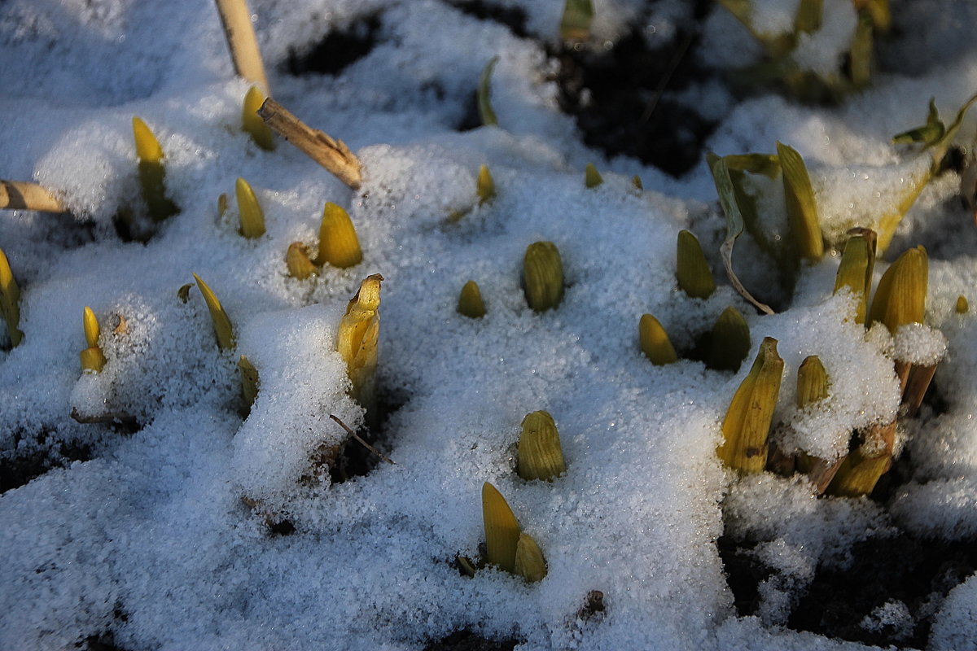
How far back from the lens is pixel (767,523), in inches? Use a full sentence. By my estimate, pixel (767,523) is 16.0 inches from the camera.
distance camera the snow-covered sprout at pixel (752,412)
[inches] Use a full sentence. The range from the camera to the snow-covered sprout at pixel (752,412) is 15.5 inches.
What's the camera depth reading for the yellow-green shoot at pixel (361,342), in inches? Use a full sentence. The distance from the camera to the yellow-green shoot at pixel (361,342) is 16.2 inches.
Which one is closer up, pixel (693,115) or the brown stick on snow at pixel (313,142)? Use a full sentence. In this photo, of pixel (693,115) and the brown stick on snow at pixel (313,142), the one closer to the camera is the brown stick on snow at pixel (313,142).
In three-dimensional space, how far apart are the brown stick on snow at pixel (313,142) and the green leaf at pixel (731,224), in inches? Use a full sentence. A straight line from the brown stick on snow at pixel (313,142) to the green leaf at pixel (731,224) would be 6.9 inches long.
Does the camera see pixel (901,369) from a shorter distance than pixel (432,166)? yes
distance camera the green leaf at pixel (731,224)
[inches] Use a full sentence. From the viewpoint of this photo, the green leaf at pixel (731,224) is 17.1 inches away.
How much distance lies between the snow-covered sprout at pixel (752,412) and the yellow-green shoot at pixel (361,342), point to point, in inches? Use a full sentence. Measured in 3D, the distance from the snow-covered sprout at pixel (752,412) to the yellow-green shoot at pixel (361,342) is 5.7 inches.
